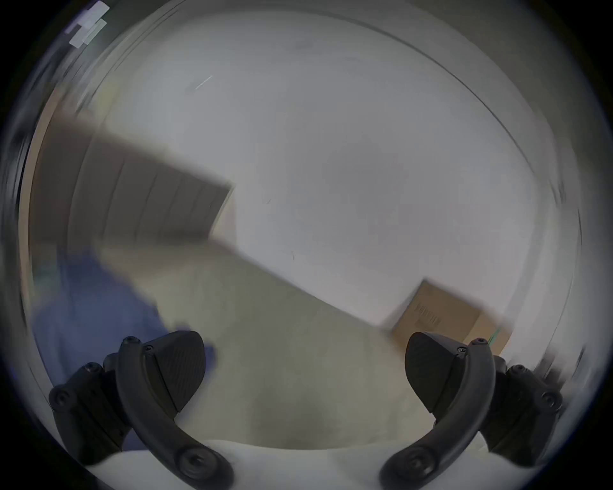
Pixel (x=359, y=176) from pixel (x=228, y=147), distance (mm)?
966 mm
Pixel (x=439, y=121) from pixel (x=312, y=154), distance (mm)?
1177 mm
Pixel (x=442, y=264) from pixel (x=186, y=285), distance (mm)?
1588 mm
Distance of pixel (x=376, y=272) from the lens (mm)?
1172 mm
